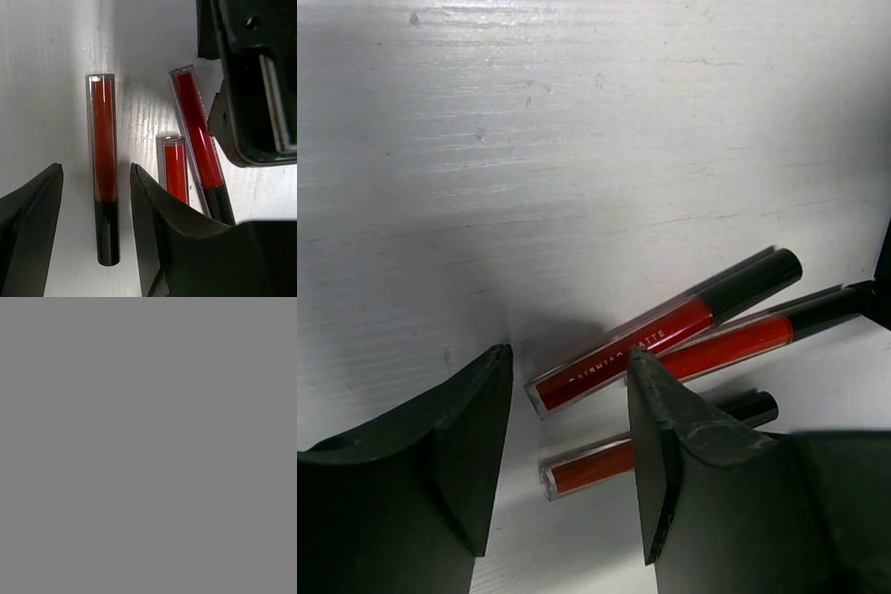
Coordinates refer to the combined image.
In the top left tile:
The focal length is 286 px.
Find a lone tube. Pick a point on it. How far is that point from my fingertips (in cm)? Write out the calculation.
Where the fingertips would meet: pixel (95, 169), depth ≈ 14.9 cm
Lone tube: pixel (103, 139), depth ≈ 14.5 cm
Ahead = object depth - fingertip depth = 14.5 - 14.9 = -0.4 cm
Right of the fingertips ≈ 0.4 cm
Down from the fingertips ≈ -1.5 cm
Straight-line distance = sqrt(ahead^2 + right^2 + down^2) = sqrt((-0.4)^2 + 0.4^2 + (-1.5)^2) = 1.6 cm
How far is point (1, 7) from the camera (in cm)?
13.6
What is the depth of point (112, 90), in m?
0.143
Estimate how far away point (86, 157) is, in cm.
15.4
